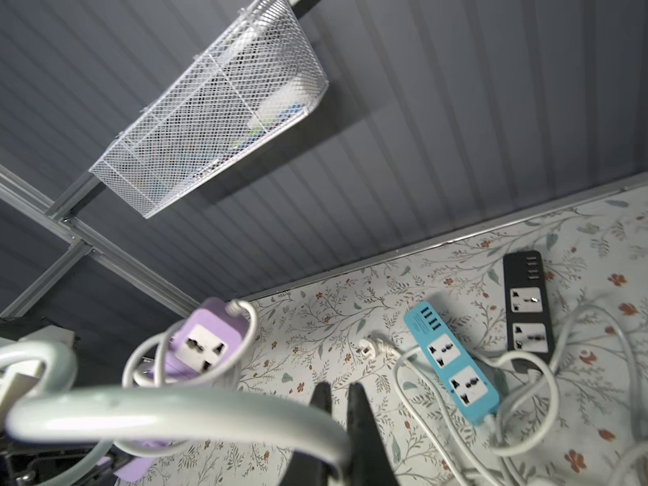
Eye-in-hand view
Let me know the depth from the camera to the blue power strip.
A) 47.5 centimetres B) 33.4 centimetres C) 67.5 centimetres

B) 33.4 centimetres

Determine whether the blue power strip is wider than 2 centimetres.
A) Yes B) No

A) Yes

